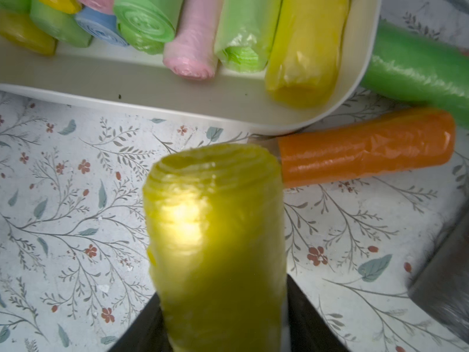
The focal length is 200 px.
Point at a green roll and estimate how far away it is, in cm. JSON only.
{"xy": [249, 17], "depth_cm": 14.8}
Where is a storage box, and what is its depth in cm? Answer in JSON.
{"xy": [104, 76], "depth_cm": 23.1}
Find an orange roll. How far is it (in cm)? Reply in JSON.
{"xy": [403, 141], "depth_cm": 13.9}
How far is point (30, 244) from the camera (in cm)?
25.7
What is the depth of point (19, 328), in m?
0.26
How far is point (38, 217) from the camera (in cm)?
25.4
